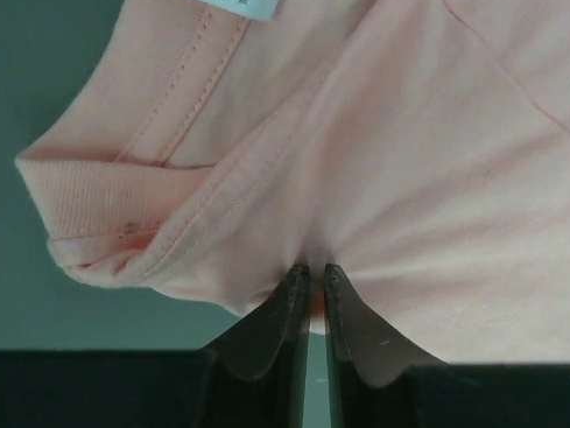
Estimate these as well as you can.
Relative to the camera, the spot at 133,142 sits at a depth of thirteen centimetres.
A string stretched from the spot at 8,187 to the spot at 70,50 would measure four centimetres.
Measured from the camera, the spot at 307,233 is fourteen centimetres away.
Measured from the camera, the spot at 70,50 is twelve centimetres away.
